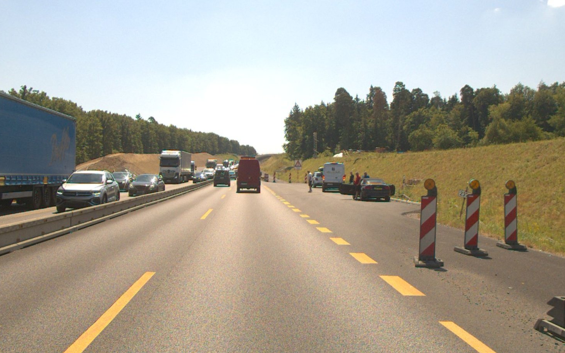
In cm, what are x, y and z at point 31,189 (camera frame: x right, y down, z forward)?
(-1013, 50, 2500)

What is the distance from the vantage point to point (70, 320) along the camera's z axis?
21.3ft

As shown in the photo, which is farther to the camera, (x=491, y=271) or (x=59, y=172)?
(x=59, y=172)

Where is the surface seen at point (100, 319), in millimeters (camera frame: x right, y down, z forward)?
(-1886, 1416, 6440)

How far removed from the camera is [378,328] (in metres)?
6.49

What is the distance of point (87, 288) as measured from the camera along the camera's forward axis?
836 cm

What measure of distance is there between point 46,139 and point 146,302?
66.9ft

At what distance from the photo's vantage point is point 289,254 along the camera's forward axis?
12.2m

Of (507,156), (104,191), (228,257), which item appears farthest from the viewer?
(507,156)

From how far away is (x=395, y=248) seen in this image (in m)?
13.4

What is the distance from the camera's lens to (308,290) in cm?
837

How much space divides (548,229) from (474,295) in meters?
12.5

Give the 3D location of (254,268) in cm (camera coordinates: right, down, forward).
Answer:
(-46, 145, 1037)

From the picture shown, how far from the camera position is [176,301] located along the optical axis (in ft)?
25.1

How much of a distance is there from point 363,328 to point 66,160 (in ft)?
82.0

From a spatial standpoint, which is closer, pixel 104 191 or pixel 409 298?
pixel 409 298

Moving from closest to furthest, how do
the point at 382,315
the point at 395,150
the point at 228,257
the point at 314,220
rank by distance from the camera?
the point at 382,315
the point at 228,257
the point at 314,220
the point at 395,150

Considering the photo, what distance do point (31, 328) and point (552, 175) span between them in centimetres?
2367

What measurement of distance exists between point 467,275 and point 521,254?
11.2 ft

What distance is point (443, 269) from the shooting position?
417 inches

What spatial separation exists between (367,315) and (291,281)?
2351mm

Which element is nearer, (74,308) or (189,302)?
(74,308)

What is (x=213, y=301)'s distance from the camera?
24.9ft
